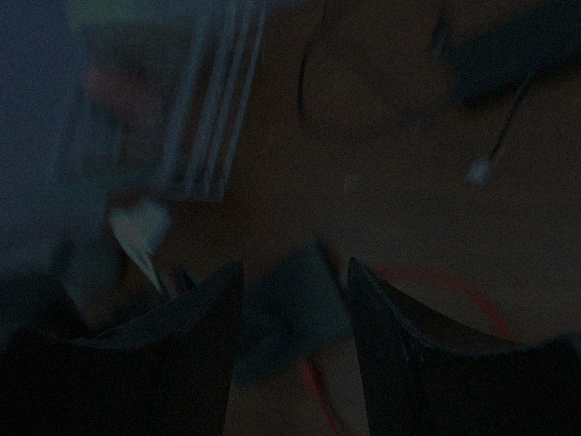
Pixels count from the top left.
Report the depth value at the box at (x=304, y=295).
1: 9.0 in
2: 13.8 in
2
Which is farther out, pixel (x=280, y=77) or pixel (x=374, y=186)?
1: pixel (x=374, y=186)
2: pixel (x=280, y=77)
2
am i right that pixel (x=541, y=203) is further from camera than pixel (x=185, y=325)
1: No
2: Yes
2
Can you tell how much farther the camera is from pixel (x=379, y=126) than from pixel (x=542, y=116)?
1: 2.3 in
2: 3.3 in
2
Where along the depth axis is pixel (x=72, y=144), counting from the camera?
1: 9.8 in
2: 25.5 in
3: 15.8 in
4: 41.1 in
2
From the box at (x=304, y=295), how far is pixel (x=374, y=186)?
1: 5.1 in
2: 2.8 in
1
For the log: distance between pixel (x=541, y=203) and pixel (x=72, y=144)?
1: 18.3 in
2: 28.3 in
2
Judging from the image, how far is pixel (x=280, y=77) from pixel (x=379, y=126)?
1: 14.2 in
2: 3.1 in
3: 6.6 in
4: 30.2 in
3
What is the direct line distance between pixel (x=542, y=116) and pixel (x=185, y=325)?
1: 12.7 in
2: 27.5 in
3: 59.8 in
1
